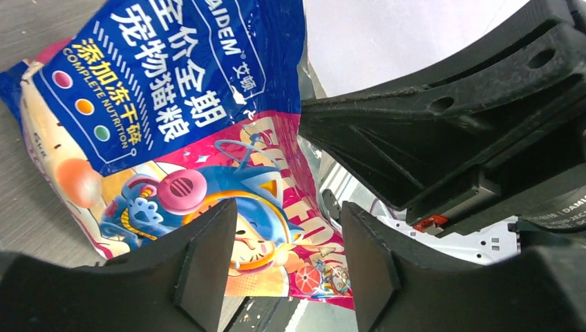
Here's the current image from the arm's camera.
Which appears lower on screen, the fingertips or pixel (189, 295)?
pixel (189, 295)

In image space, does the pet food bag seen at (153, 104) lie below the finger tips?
no

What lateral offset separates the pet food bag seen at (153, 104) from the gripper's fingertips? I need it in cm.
left: 8.7

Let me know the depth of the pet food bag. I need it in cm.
19.2

